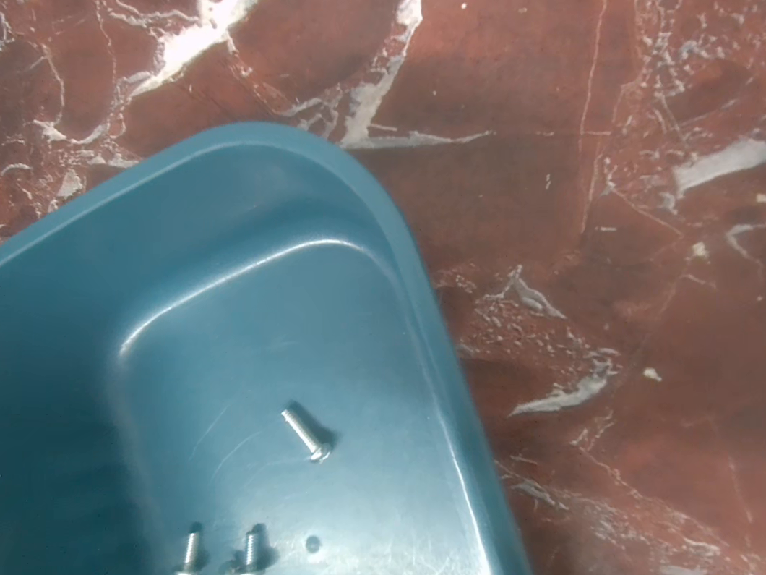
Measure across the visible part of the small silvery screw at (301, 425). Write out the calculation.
Physical span ≈ 2.3 cm
Edge pixels: (289, 406), (324, 458)
Span in the image = √((324 − 289)² + (458 − 406)²) = 63 px
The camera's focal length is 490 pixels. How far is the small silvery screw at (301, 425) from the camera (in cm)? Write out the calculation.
Distance = focal length × physical span / span in the image = 490 × 2.3 / 63 = 17.9 cm
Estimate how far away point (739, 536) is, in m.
0.16
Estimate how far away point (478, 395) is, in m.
0.18
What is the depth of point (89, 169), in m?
0.22
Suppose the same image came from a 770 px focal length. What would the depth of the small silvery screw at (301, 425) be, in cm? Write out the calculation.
Distance = focal length × physical span / span in the image = 770 × 2.3 / 63 = 28.1 cm
